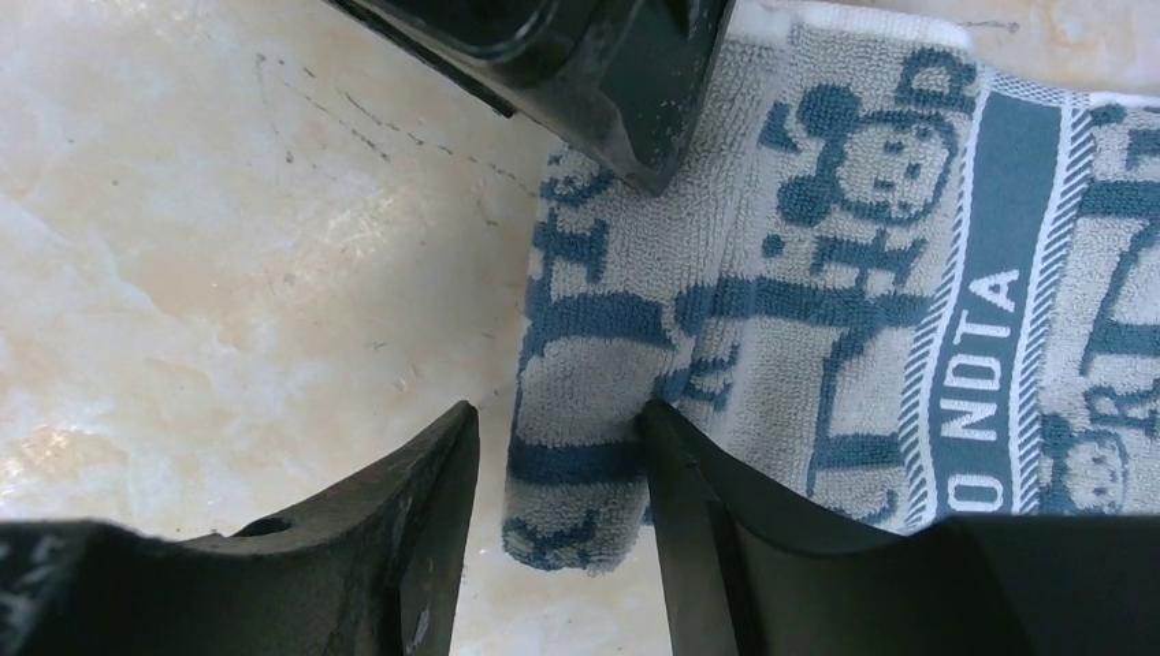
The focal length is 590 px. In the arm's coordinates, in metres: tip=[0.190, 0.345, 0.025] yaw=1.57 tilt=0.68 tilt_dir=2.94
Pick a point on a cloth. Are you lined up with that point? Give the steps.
Cloth: pixel (876, 293)
Where the gripper would land if lowered straight down: (564, 413)
Gap right in the image ≈ 0.074 m
Gap up in the image ≈ 0.031 m
Image right, in the arm's axes = (cos(yaw), sin(yaw)) = (cos(1.57), sin(1.57)) = (0.001, 1.000)
Image up, in the arm's axes = (-sin(yaw), cos(yaw)) = (-1.000, 0.001)
Move = gap right * image right + gap up * image up = 0.074 * (0.001, 1.000) + 0.031 * (-1.000, 0.001) = (-0.031, 0.074) m
Target = tip + move = (0.190, 0.345) + (-0.031, 0.074) = (0.159, 0.419) m
Distance to move = sqrt((-0.031)^2 + 0.074^2) = 0.080 m
Lined up (within 0.02 m)? 0.080 >= 0.02, so no
